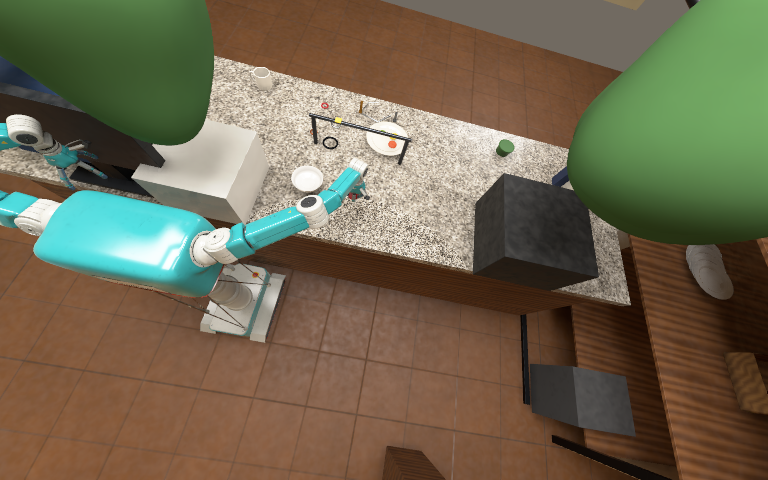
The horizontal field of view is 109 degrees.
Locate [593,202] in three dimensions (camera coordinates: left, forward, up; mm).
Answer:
(-601, 784, 108)

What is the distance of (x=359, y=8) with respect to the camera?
12.013 ft

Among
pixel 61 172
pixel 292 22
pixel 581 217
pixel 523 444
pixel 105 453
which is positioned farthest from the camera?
pixel 292 22

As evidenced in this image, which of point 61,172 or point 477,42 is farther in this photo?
point 477,42

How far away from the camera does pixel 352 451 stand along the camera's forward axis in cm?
184.3

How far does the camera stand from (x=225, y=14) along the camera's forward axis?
3206 millimetres

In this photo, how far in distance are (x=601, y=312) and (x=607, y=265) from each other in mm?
879

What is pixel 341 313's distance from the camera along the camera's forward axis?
2164 mm

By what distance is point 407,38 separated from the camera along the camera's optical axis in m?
3.589

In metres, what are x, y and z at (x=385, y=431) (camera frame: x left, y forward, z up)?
(-0.011, 1.916, -1.343)

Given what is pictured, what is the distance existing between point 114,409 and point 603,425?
10.165ft

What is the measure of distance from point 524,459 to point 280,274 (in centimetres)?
226.3

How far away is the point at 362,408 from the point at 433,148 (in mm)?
1847

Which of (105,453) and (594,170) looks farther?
(105,453)

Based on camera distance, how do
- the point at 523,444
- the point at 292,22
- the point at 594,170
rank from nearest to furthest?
the point at 594,170 < the point at 523,444 < the point at 292,22

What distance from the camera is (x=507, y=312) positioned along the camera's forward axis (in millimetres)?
2338

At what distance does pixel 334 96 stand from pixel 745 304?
2.977 meters

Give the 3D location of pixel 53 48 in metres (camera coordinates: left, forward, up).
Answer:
(0.641, 0.530, 0.371)

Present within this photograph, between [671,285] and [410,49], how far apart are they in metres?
3.589

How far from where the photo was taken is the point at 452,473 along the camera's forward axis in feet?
6.194

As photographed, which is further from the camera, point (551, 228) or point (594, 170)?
point (551, 228)

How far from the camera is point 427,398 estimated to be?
6.683ft

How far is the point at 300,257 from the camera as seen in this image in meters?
1.868
